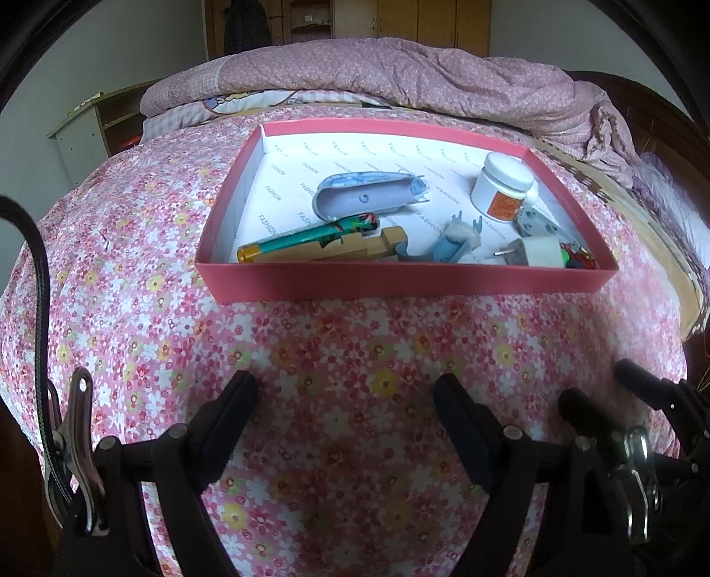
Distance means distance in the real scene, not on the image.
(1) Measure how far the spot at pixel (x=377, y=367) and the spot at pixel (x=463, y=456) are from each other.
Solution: Approx. 2.3 in
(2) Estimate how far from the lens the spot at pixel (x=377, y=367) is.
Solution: Approx. 4.8 in
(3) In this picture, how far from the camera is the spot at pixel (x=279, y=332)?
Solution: Approx. 5.1 in
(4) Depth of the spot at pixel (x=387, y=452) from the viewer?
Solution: Approx. 4.0 in
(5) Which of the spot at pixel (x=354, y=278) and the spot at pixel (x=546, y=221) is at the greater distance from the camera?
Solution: The spot at pixel (x=546, y=221)
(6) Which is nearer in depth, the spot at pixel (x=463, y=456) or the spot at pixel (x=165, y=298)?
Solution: The spot at pixel (x=463, y=456)
